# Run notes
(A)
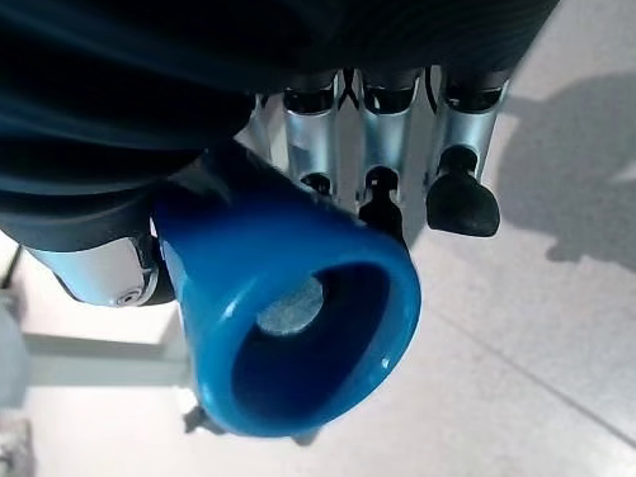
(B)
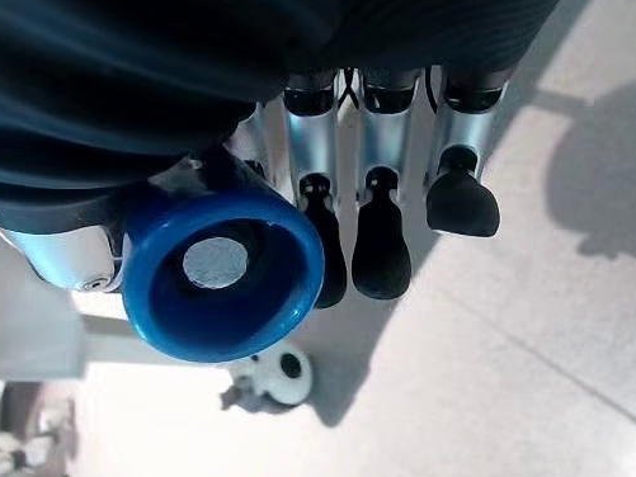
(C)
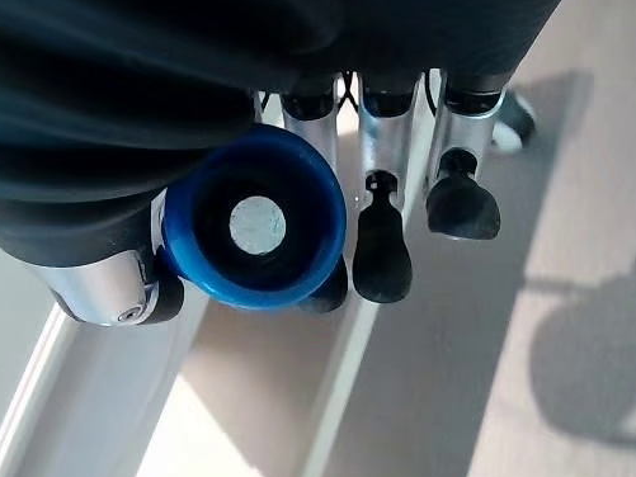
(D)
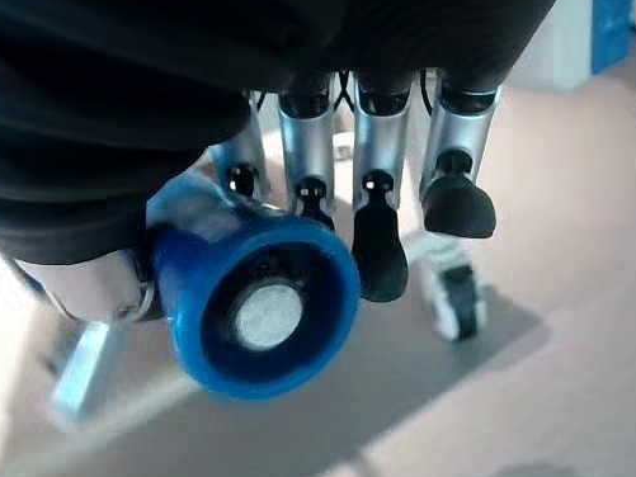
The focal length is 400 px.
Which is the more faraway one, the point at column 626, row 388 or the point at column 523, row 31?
The point at column 626, row 388
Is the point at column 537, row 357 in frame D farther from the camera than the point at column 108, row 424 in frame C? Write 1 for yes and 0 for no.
1
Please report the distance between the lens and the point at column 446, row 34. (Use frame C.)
8.1 cm
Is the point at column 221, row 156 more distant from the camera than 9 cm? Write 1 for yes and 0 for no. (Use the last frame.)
1
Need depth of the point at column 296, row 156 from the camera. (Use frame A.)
14.2 cm
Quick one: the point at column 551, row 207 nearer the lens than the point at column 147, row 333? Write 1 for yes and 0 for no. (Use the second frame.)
0
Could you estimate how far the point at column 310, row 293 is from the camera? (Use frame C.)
8.6 cm
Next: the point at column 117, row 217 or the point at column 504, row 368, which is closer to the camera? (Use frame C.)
The point at column 117, row 217
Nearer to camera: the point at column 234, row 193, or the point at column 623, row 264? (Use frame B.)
The point at column 234, row 193
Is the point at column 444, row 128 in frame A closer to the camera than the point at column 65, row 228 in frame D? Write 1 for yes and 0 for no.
0
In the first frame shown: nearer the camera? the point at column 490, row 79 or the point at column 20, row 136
The point at column 20, row 136
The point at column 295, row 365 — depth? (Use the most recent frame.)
8.1 cm
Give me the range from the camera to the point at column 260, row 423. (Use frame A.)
6.8 cm
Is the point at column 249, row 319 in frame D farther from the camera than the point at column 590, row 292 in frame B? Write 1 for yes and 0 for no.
0
